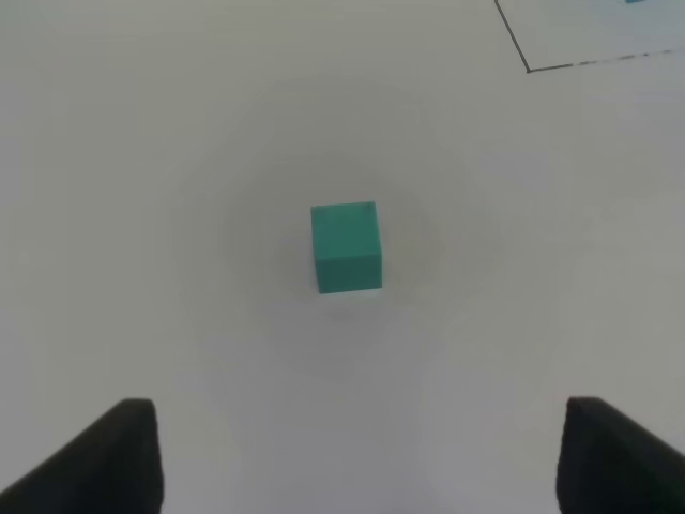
### Width across the teal-green cube, please. A rough figure will do.
around 40 millimetres

